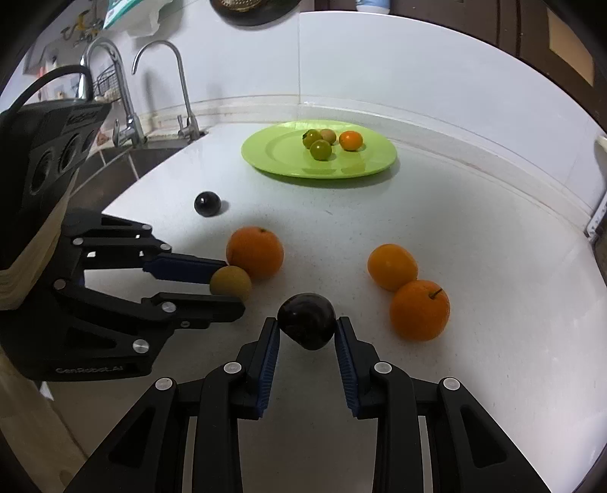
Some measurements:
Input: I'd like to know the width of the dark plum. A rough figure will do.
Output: 3 cm
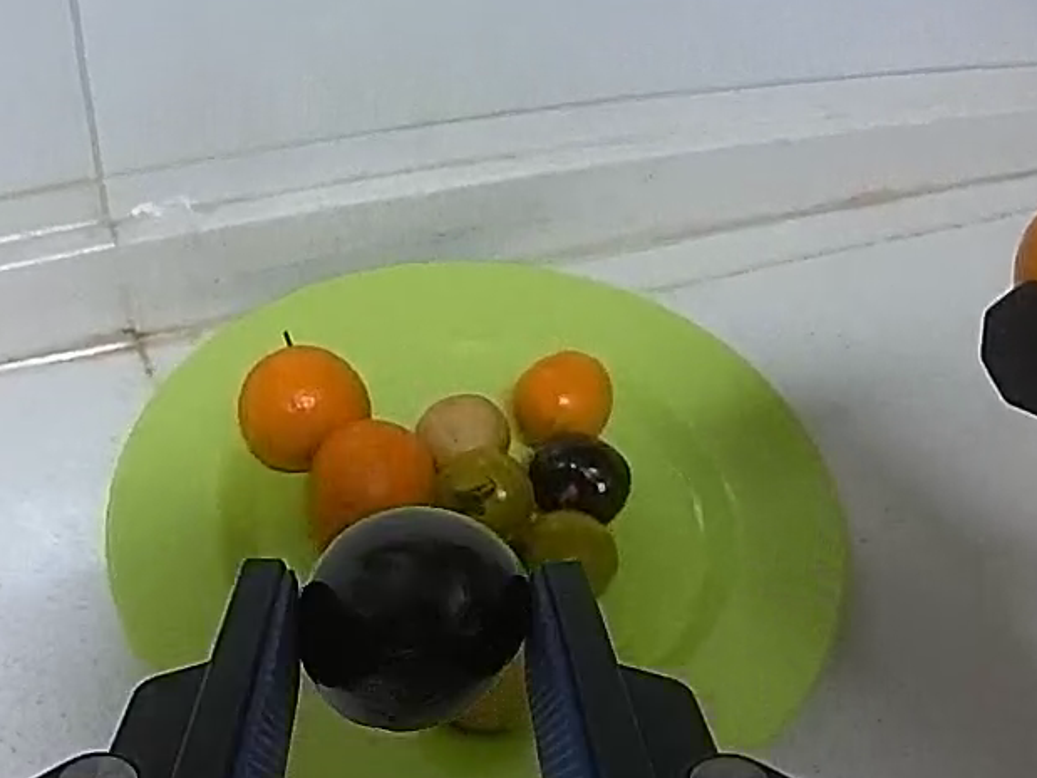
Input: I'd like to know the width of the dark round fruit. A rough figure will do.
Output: 3 cm
